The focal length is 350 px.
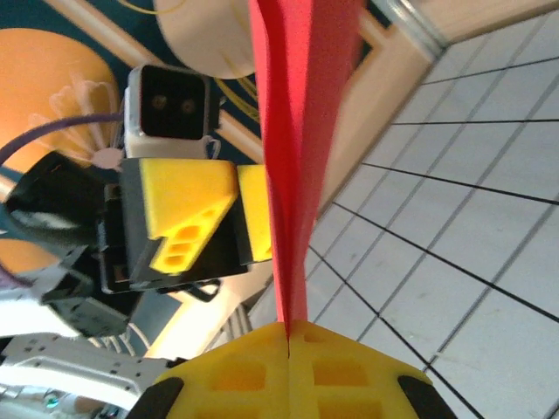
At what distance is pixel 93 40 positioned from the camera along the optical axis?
621 mm

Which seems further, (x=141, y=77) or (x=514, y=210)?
(x=514, y=210)

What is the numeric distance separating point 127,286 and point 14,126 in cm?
62.3

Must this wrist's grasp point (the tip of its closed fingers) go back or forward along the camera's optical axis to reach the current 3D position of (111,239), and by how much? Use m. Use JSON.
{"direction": "forward", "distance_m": 0.086}

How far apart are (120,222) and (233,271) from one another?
2.67 inches

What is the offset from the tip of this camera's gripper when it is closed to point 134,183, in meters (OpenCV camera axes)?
(-0.062, -0.047, 0.050)

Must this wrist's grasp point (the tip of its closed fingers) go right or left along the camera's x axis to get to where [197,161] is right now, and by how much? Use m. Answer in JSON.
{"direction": "left", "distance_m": 0.034}

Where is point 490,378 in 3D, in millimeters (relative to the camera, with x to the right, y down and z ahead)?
(178, 139, 288)

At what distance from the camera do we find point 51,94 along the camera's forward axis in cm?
62.3

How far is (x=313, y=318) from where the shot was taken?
1.771 ft

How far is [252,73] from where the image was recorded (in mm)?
697

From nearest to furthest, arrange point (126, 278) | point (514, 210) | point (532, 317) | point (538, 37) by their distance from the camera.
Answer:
point (126, 278), point (532, 317), point (514, 210), point (538, 37)

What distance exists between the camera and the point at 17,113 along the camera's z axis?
618mm

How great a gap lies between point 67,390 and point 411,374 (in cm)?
48.4

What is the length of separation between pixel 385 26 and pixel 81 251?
745 mm

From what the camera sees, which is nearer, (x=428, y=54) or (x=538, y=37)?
(x=538, y=37)

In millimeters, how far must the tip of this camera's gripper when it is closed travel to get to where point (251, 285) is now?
721

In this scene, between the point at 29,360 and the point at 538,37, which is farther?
the point at 538,37

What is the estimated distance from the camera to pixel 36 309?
0.990 ft

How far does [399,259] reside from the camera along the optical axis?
0.459 metres

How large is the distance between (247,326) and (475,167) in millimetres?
504

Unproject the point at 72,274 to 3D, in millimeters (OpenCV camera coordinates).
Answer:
(-164, 49, 272)

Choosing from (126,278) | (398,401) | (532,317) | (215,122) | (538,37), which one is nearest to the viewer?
(398,401)

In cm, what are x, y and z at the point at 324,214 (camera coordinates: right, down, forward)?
(9.4, 0.2, 71.9)

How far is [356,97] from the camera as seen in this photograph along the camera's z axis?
2.480 ft

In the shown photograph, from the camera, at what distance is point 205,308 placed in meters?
0.784

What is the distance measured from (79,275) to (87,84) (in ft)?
1.656
